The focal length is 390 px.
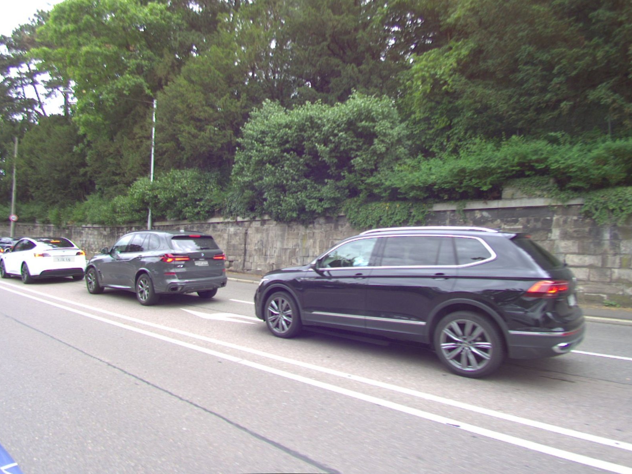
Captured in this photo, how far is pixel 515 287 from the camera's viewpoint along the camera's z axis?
4.19 m

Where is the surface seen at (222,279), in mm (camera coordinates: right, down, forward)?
(-2289, 1008, 9460)

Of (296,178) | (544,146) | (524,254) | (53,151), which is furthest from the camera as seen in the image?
(53,151)

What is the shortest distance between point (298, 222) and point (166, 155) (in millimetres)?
13603

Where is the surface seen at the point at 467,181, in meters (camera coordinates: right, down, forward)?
(4.17, -1.50, 11.19)

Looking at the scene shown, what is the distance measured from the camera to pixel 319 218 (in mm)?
14089

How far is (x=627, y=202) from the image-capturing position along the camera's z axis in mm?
8981

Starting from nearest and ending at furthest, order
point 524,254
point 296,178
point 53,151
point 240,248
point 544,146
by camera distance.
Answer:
point 524,254 < point 544,146 < point 296,178 < point 240,248 < point 53,151

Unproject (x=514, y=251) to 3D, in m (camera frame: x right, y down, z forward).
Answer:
(2.15, 0.15, 4.44)

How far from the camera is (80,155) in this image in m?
28.8

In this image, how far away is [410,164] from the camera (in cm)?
1254

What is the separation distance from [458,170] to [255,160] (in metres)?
7.54

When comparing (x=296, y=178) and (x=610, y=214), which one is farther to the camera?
(x=296, y=178)

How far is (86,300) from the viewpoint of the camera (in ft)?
32.5

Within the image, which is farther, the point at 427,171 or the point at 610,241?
the point at 427,171

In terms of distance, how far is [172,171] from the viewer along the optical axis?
20.2 m

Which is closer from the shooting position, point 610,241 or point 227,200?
point 610,241

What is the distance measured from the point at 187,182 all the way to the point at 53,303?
1000cm

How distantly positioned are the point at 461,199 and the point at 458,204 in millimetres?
479

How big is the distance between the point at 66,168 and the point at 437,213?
28.4 meters

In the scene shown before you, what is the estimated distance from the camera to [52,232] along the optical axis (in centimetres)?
3288

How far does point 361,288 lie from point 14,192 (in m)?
46.9

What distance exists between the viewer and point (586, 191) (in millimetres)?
9521
